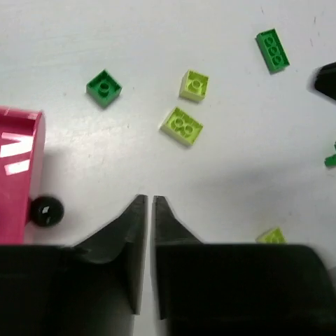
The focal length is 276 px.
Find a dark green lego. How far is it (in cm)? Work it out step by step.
Location: (104, 88)
Opposite edges: (94, 78), (113, 100)
Apparent span = √((113 - 94)² + (100 - 78)²) = 29 px
Physical span ≈ 3.5 cm
Distance from the camera = focal length × physical span / apparent span = 276 × 3.5 / 29 = 33.3 cm
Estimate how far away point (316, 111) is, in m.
0.454
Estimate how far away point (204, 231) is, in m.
0.381
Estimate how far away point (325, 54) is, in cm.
47.1
